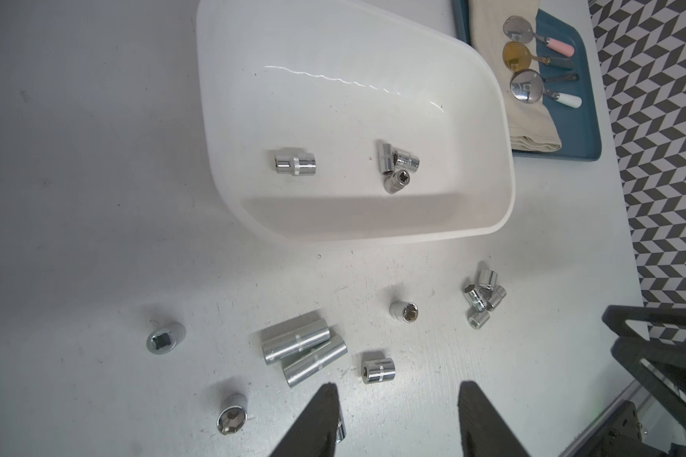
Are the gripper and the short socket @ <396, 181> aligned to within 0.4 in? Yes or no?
No
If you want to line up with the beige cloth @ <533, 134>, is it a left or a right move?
Right
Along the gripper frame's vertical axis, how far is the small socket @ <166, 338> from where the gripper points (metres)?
0.035 m down
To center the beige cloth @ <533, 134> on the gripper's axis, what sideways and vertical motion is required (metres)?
0.205 m right; 0.043 m up
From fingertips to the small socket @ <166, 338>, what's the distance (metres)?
0.143 m
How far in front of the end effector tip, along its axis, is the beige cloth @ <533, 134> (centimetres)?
30.4 cm
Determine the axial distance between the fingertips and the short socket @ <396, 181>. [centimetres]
18.6 cm
